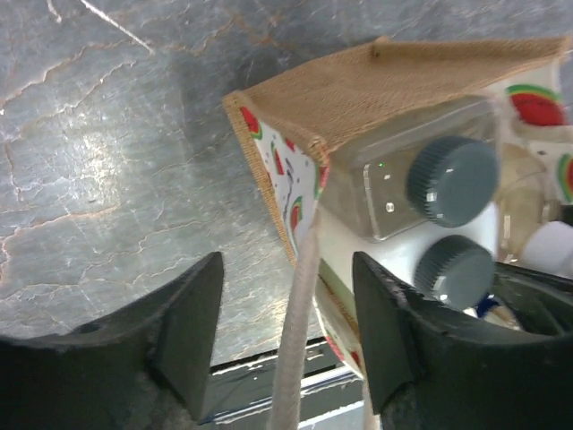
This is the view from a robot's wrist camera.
Straight-line distance, gripper fingertips to the bag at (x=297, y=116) in cm? Format: JSON
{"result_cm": 7.9}
